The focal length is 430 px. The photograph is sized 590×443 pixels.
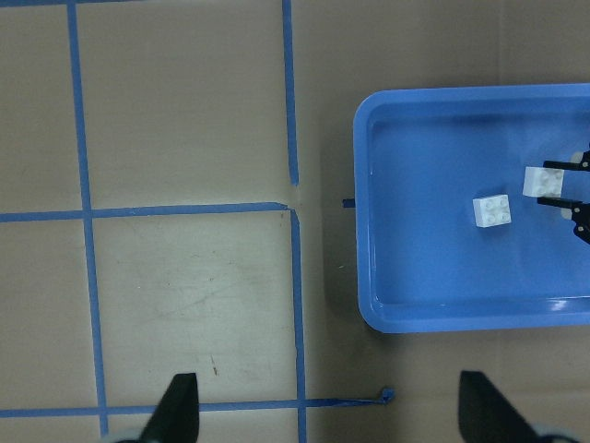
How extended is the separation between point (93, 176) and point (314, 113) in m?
0.265

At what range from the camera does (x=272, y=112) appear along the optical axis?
489 millimetres

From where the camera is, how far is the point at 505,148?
490mm

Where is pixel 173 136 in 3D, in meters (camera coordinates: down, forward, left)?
(-0.100, 0.491, 0.142)

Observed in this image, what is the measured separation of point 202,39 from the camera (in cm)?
48.2

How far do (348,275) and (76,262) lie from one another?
0.321 metres

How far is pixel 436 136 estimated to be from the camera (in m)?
0.489

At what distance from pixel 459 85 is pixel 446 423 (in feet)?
1.315

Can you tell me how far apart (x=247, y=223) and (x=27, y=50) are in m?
0.317

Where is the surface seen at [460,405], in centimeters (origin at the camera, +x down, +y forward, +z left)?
(6.1, 14.4, -5.5)

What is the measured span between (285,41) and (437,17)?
17.3 cm

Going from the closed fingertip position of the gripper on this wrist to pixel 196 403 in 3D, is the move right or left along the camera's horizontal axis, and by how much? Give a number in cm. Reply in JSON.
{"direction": "left", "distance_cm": 4.6}

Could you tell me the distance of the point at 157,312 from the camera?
506mm

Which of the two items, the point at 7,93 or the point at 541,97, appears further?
the point at 7,93

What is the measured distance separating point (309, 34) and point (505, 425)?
0.457 m

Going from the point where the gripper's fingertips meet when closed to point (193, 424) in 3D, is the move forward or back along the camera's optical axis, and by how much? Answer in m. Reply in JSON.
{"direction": "back", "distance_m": 0.023}

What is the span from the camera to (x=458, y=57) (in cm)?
48.4

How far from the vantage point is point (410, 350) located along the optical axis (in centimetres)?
51.1

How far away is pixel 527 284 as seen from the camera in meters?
0.504

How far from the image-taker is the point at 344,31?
1.581 feet

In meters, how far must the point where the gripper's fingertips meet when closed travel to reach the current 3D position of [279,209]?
0.347

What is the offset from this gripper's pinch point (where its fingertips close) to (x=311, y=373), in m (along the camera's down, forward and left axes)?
(0.122, 0.353, -0.004)

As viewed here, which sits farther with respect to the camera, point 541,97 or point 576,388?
point 576,388

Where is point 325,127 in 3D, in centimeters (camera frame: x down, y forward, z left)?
(-10.9, 49.0, -3.3)
